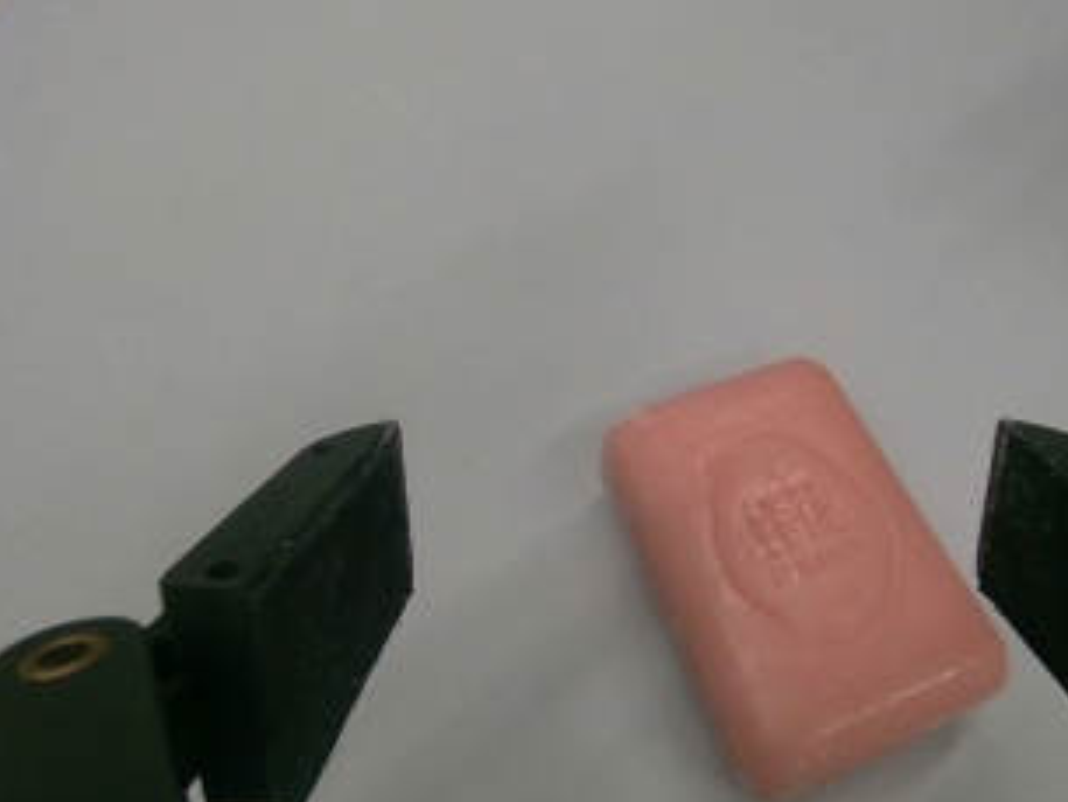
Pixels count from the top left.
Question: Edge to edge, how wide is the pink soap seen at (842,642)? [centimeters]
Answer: 5.1 cm.

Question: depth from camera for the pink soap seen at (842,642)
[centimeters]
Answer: 13.1 cm.

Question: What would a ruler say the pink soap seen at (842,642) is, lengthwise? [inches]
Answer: 2.9 in.

